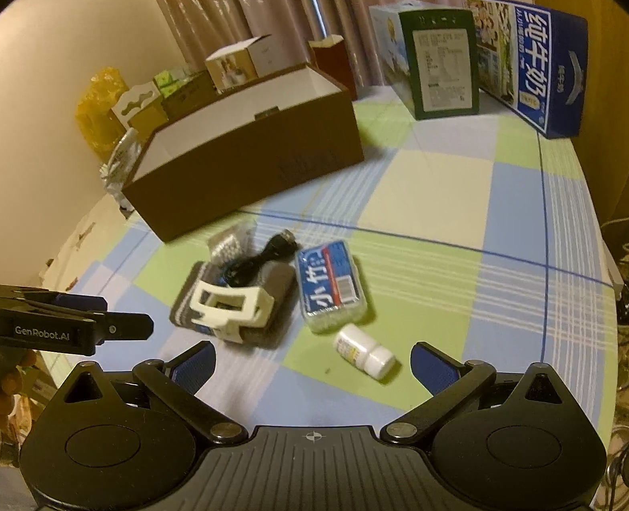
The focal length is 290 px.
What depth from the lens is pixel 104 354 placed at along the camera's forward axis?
314 mm

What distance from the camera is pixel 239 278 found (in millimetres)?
298

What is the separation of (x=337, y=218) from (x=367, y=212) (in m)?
0.037

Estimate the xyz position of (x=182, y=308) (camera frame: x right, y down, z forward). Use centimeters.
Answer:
(-14.8, 5.8, 30.9)

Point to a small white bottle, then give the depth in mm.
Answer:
(365, 351), 216 mm

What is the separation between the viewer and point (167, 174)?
355 millimetres

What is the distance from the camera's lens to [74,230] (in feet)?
4.381

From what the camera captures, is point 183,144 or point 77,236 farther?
point 77,236

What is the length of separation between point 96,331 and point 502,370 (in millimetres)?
290

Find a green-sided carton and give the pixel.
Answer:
[441, 63]

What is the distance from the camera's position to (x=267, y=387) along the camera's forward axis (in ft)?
0.792

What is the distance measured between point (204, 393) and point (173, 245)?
0.819 ft

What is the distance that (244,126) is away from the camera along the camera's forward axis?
13.39 inches

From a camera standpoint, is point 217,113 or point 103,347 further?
point 217,113

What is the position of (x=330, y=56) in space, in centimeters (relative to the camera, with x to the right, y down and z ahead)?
(3.2, -39.1, 49.2)

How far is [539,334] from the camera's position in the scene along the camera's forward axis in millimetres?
199

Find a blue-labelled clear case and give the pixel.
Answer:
[332,285]

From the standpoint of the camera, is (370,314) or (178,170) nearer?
(370,314)

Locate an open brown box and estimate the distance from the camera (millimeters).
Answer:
(250, 171), 387 millimeters

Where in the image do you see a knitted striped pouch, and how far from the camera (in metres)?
[273,291], 0.283 metres

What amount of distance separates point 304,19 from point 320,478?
5.442 feet

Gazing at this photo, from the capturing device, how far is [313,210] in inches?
14.89

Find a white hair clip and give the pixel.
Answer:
(230, 310)
